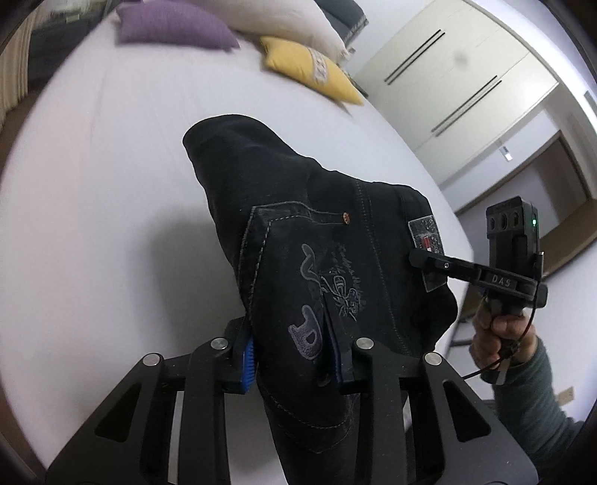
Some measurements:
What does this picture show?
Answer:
A black gripper holds up a dark piece of clothing with stitching and embroidery over a bed with a white cover, while a person's hand holds another gripper device at the right.
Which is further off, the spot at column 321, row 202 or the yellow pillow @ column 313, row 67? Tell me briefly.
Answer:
I think the yellow pillow @ column 313, row 67.
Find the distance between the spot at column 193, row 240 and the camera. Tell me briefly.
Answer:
About 10.9 inches.
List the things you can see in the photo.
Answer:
A dark garment, gripper jaws, a hand holding a black gripper device, a bed with a white cover, several pillows, and white cabinets.
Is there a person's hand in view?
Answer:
Yes, a hand is visible on the right side, holding a black device.
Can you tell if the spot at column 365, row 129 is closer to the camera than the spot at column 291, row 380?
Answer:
No.
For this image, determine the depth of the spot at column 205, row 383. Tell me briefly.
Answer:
Roughly 2.3 inches.
